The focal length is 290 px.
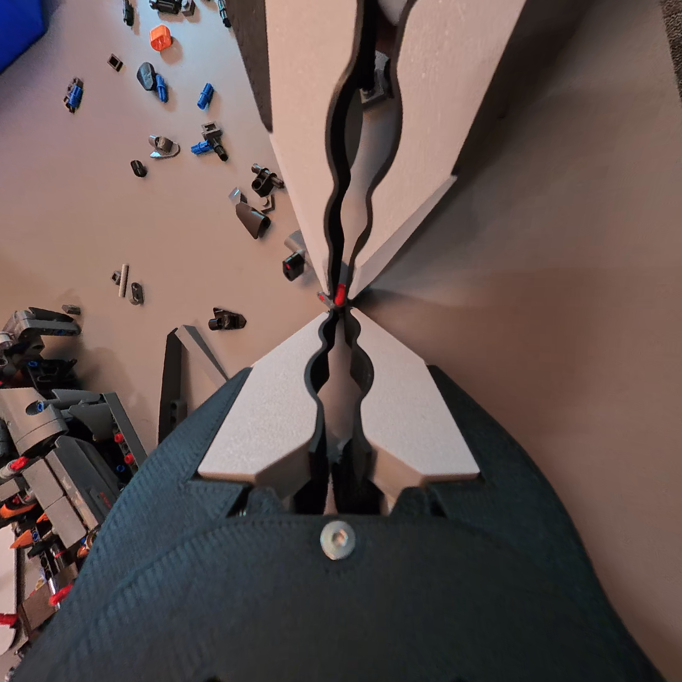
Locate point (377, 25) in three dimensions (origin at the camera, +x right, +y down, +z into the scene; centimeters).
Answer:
(1.3, -11.2, 10.1)

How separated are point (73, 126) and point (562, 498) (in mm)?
412

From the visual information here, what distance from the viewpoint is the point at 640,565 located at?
111 mm

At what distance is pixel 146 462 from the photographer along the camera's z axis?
0.07 metres

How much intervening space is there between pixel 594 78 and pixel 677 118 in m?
0.04

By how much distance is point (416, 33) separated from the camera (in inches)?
2.78

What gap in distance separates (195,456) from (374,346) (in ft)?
0.21

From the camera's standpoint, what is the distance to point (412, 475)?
0.06 m

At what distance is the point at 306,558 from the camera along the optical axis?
47 millimetres

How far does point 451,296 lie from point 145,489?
133 mm

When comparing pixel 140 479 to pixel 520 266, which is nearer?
pixel 140 479

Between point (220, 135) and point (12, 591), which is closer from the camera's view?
point (220, 135)

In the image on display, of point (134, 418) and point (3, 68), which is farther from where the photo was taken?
point (3, 68)

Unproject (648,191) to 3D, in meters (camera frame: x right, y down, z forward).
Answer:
(0.124, -0.061, 0.116)

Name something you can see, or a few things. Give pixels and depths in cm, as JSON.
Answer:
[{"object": "tabletop", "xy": [92, 221], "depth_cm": 22.3}]

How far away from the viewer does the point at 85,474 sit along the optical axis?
16.1 cm

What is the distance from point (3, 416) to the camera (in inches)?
6.52

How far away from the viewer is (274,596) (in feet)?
0.14
